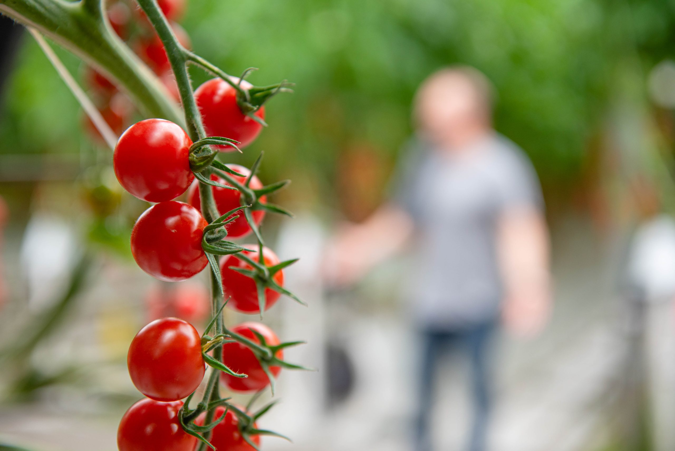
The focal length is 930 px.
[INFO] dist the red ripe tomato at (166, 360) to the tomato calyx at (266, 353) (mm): 36
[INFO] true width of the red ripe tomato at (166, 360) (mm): 28
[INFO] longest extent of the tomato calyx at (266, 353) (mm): 35
